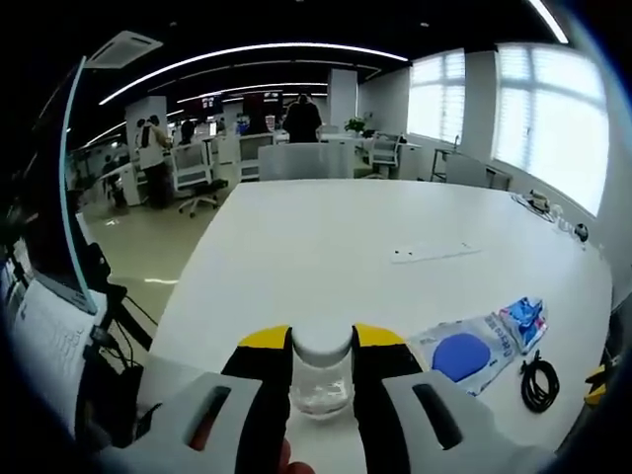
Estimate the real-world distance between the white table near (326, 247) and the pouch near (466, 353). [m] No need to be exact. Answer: 0.4 m
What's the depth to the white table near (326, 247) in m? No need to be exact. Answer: 0.5 m
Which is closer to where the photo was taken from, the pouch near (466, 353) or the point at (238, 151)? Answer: The pouch near (466, 353)
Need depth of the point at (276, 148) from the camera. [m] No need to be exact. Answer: 0.9 m
